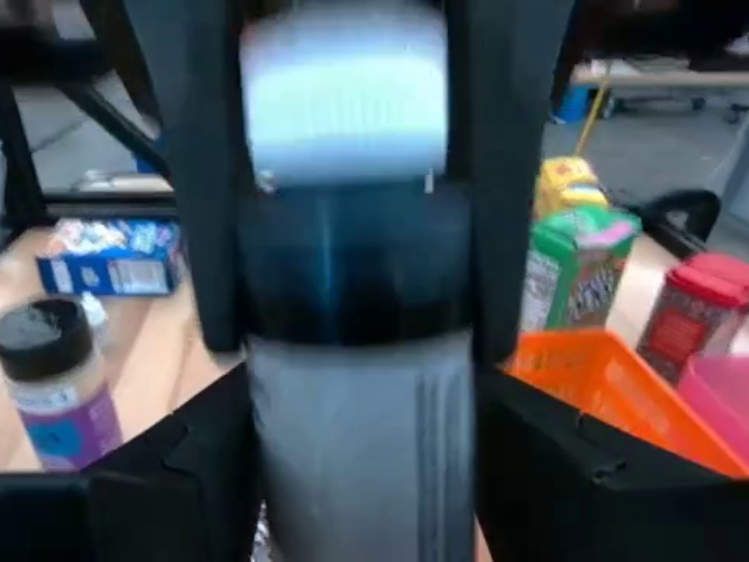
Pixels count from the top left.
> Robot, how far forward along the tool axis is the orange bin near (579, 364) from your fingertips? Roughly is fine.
Around 20 cm forward.
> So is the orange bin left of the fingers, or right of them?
It's right for the orange bin.
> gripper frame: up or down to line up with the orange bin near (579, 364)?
Go down.
